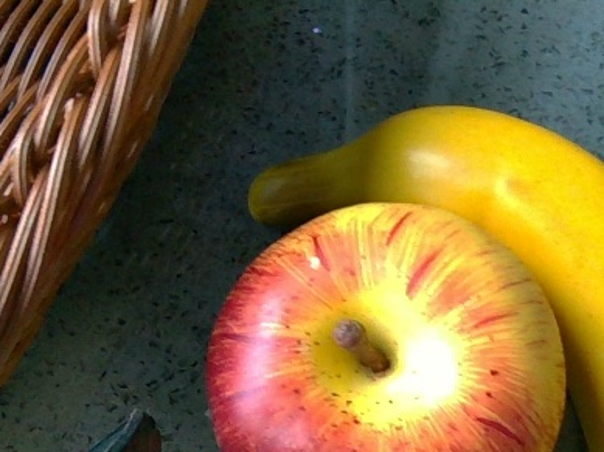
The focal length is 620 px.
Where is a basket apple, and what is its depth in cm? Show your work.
Position in the image: (388, 378)
Endpoints: (208, 383), (564, 383)
Size in pixels = 564 - 208 = 356 px
Physical size ≈ 6.7 cm
Distance from the camera = focal length * physical size / size in pixels = 620 * 6.7 / 356 = 11.7 cm
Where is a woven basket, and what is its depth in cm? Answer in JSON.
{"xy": [19, 48], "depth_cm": 17.3}
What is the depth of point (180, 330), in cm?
17.9
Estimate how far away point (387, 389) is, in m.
0.12
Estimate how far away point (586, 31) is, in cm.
19.3
